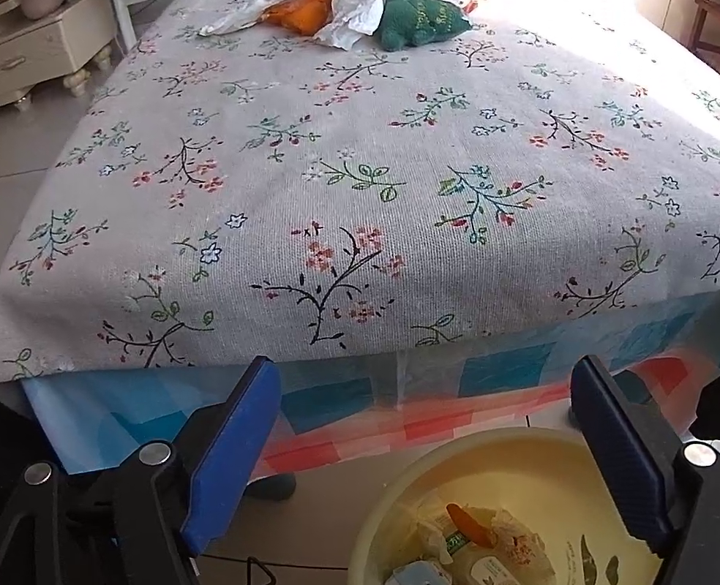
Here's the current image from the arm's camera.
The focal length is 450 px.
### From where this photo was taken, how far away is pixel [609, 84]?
approximately 236 mm

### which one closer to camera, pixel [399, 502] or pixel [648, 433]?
pixel [648, 433]

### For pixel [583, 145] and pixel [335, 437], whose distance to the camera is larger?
pixel [335, 437]

